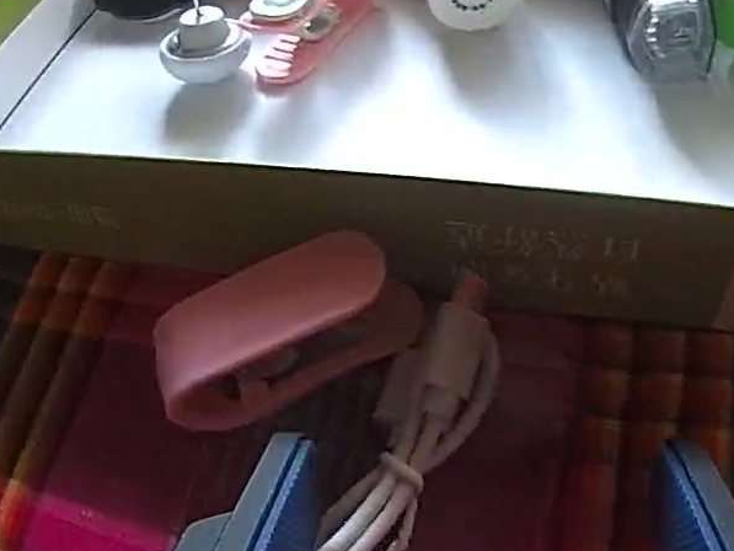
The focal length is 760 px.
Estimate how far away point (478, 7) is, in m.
0.198
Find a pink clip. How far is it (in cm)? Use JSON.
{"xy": [241, 348], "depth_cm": 12.1}
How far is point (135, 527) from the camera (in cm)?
12.4
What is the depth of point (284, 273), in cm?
12.8
